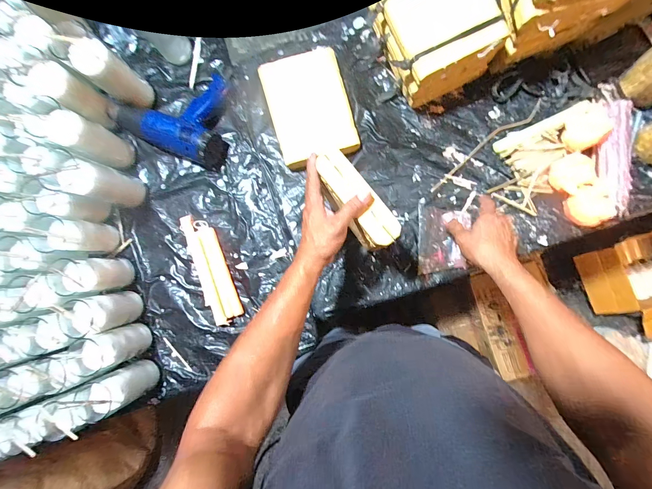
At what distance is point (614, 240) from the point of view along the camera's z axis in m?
1.064

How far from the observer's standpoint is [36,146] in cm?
54.9

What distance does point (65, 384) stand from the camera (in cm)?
49.8

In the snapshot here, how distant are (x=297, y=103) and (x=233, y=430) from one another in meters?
0.561

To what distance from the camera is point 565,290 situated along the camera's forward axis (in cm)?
122.0

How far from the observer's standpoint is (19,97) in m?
0.546

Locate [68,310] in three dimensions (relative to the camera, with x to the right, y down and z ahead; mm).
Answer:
(-459, 118, 511)

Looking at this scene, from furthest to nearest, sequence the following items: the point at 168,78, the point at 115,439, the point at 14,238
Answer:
1. the point at 115,439
2. the point at 168,78
3. the point at 14,238

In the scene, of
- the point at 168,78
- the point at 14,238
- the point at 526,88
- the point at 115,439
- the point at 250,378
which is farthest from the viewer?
the point at 115,439

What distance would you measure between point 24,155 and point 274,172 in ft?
1.581

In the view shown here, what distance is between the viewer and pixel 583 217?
0.533 metres

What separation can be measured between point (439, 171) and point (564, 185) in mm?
227

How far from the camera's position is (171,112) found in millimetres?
646

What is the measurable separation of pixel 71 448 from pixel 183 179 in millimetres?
943

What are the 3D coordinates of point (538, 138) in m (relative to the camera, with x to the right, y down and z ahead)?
(0.423, -0.210, 0.570)

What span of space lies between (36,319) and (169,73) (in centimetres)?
56.6

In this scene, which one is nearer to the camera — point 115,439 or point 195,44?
point 195,44

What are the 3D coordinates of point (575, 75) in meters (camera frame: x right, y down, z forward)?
(0.496, -0.336, 0.571)

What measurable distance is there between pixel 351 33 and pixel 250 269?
1.816ft

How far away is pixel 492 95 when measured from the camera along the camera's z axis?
0.589 m

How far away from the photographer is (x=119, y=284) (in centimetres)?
58.7

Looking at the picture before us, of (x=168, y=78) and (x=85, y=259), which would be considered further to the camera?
(x=168, y=78)
